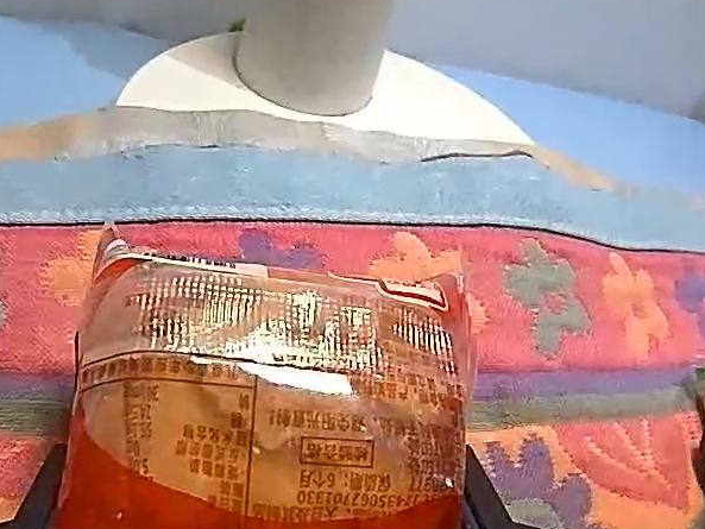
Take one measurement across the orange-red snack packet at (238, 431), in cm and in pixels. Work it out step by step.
Actual size ~ 5.5 cm
Endpoints: (72, 412), (464, 457)
Size in the image = sqrt((464 - 72)**2 + (457 - 412)**2) = 395 px
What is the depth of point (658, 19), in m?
0.320
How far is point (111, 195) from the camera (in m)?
0.178
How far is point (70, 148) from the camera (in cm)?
19.9
